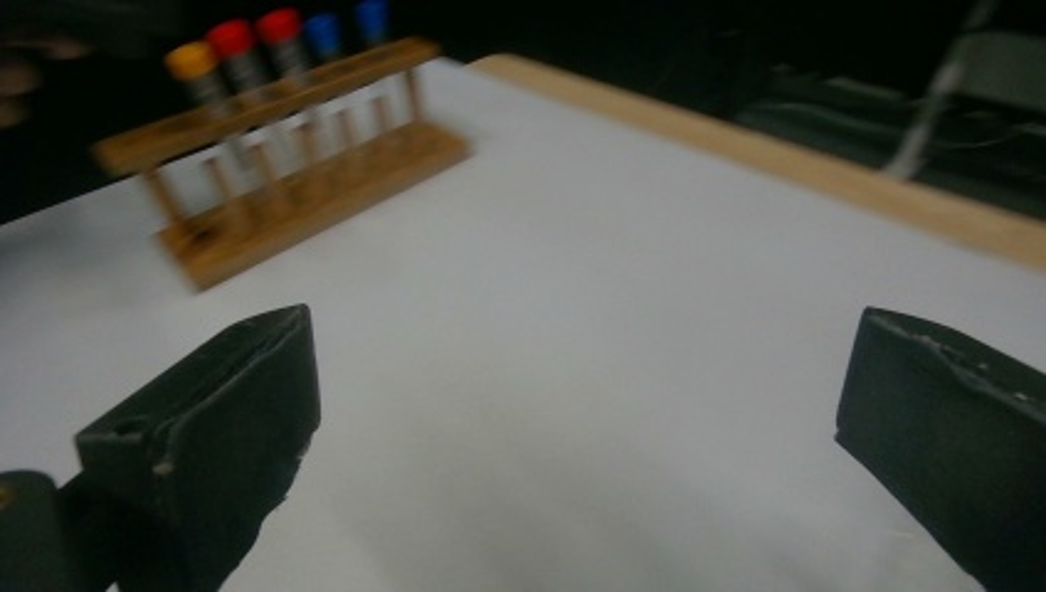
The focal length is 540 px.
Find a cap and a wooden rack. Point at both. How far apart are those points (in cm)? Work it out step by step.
Cap: at (191, 60), depth ~ 31.4 cm
Wooden rack: at (220, 240), depth ~ 36.6 cm
Offset in the image plane ~ 10.2 cm
Depth offset = 36.6 - 31.4 = 5.2 cm
Straight-line distance = sqrt(offset in the image plane**2 + depth offset**2) = sqrt(10.2**2 + 5.2**2) = 11.4 cm
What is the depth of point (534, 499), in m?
0.241
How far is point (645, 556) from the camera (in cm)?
22.1
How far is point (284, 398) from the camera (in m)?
0.078
